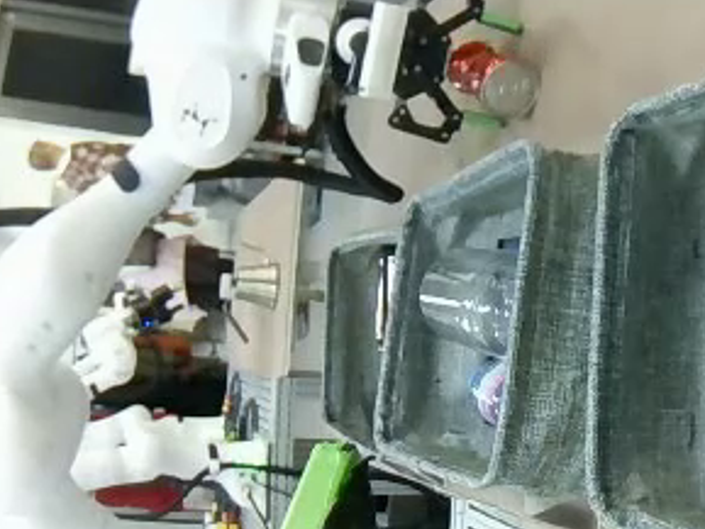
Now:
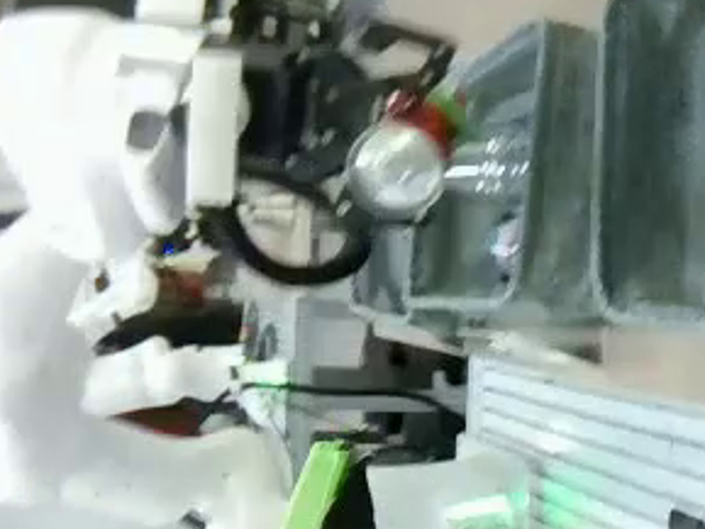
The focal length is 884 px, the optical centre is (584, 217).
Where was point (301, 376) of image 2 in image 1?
[281, 458]
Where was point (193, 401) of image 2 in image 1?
[171, 478]
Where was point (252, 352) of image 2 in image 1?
[233, 426]
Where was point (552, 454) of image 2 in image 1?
out of view
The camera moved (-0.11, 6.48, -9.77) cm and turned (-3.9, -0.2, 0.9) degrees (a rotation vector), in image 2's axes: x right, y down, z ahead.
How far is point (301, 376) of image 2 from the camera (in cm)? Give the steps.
Same point in image 1: (281, 458)
Lens distortion: too large to triangulate
Depth ~ 249.1 cm
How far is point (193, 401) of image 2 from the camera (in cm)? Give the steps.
Same point in image 1: (171, 478)
Lens distortion: too large to triangulate
Depth ~ 267.8 cm
